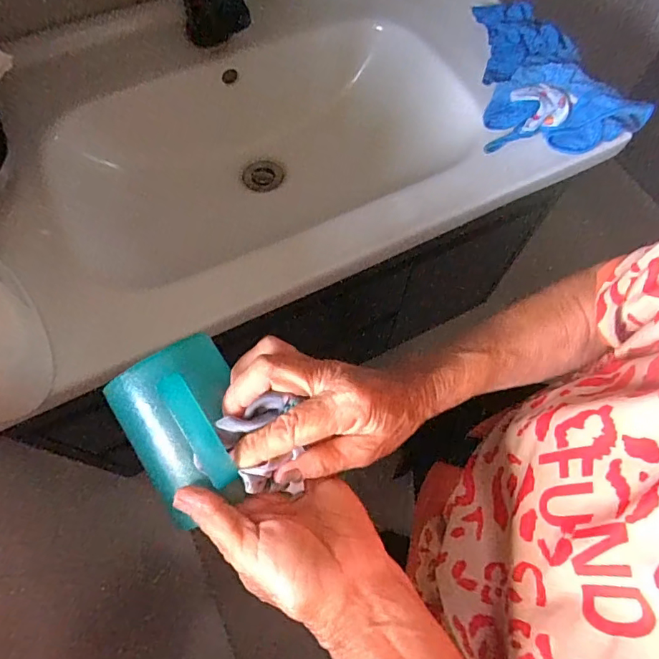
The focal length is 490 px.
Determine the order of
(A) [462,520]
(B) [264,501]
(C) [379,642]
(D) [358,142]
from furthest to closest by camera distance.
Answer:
(D) [358,142] > (A) [462,520] > (B) [264,501] > (C) [379,642]

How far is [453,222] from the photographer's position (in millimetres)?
547

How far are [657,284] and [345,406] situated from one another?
21.0 centimetres

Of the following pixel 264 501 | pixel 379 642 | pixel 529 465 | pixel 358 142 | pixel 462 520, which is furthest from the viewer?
pixel 358 142

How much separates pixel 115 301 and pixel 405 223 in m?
0.316

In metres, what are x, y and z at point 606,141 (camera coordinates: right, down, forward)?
(0.330, -0.225, 0.571)

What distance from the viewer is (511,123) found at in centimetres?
57.3

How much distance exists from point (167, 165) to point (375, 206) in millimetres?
311

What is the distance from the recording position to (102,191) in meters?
0.599

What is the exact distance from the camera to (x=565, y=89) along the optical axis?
1.818 ft

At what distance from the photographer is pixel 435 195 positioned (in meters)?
0.552

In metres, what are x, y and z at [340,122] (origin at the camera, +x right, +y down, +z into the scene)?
(0.017, -0.316, 0.724)

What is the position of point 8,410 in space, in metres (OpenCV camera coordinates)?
(-0.279, 0.068, 0.433)

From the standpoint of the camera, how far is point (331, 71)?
26.94 inches

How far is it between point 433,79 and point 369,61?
95mm

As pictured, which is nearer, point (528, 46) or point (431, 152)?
point (528, 46)

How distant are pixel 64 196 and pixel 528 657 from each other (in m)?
0.600

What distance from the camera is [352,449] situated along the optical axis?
29.8cm

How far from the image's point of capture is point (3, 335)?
39.9cm

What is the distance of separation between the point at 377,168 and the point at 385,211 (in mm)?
236

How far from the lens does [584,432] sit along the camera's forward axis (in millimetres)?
281

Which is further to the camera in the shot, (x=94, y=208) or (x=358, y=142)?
(x=358, y=142)

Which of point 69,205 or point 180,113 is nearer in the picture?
point 69,205
